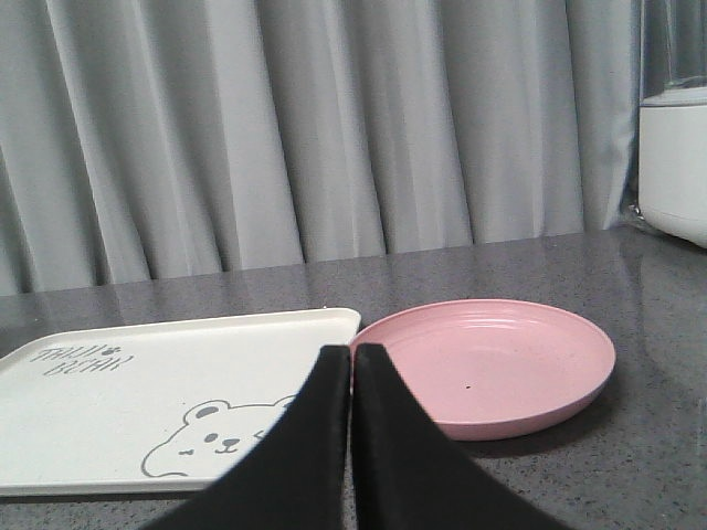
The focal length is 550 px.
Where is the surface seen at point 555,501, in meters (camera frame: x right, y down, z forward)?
(0.105, 0.132, 0.287)

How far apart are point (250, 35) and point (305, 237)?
29.4 centimetres

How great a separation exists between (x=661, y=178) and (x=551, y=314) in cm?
30.1

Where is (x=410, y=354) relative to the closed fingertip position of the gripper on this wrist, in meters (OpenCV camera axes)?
(0.048, 0.059, 0.334)

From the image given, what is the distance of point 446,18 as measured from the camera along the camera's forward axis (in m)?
0.731

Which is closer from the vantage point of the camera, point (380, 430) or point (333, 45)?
point (380, 430)

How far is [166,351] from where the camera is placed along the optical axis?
1.812 ft

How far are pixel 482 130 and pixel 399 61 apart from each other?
0.494ft

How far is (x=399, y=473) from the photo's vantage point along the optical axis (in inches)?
2.76

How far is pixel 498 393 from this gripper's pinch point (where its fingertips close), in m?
0.289

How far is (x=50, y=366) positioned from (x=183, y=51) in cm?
45.8

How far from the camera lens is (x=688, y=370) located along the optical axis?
0.390 metres

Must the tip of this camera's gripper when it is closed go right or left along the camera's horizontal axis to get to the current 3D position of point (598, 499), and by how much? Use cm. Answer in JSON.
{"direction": "right", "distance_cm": 12.6}

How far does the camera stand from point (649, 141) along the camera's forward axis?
65.6cm

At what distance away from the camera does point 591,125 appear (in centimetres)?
75.1

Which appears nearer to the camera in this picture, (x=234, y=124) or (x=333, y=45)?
(x=333, y=45)

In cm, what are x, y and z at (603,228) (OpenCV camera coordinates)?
(35.2, -2.8, 77.3)

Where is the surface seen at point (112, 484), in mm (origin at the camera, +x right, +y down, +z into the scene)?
(-149, 147, 343)

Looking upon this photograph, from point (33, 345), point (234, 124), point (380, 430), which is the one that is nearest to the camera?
point (380, 430)

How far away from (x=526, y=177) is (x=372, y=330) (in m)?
0.413

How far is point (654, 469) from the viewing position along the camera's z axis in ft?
0.985

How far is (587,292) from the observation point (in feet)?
1.830

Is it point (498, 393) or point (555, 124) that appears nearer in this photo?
point (498, 393)

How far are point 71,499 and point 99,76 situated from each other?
25.09 inches

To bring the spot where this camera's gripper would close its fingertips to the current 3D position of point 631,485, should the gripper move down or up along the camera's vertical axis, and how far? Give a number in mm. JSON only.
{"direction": "down", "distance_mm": 95}

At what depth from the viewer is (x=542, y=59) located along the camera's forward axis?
2.357 ft

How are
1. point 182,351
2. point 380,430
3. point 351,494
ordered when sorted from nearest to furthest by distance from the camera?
1. point 380,430
2. point 351,494
3. point 182,351
